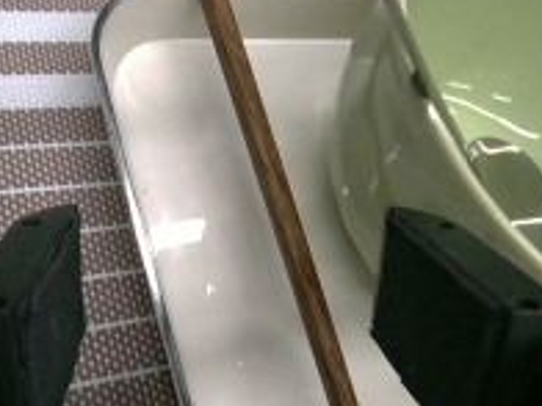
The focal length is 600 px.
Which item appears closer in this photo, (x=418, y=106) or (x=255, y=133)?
(x=418, y=106)

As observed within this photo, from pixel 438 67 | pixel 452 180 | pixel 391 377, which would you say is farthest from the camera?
pixel 438 67

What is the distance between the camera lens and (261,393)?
0.480ft

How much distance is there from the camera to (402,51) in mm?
121

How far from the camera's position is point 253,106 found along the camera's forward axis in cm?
15.5

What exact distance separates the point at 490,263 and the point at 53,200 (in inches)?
4.16

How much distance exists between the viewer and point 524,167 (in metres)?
0.197

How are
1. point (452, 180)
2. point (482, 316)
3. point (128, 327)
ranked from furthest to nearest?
1. point (128, 327)
2. point (452, 180)
3. point (482, 316)

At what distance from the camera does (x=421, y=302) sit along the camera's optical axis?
0.301 feet

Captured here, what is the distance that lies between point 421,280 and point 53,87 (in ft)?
0.384

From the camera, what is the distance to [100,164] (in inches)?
6.23

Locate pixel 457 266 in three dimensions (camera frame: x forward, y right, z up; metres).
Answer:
(0.085, 0.025, -0.009)

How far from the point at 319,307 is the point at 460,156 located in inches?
1.99

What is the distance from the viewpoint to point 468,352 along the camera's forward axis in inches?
3.16

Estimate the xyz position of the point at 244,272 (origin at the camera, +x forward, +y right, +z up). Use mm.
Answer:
(160, -7, -19)

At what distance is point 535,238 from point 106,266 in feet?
0.415

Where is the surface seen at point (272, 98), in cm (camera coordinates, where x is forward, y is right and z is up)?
(19.3, 0.0, 3.3)

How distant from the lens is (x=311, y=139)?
192mm

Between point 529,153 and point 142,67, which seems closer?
point 142,67

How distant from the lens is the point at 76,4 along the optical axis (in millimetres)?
179

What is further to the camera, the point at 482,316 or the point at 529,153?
the point at 529,153

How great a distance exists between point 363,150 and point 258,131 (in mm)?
27

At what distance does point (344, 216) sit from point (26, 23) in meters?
0.105
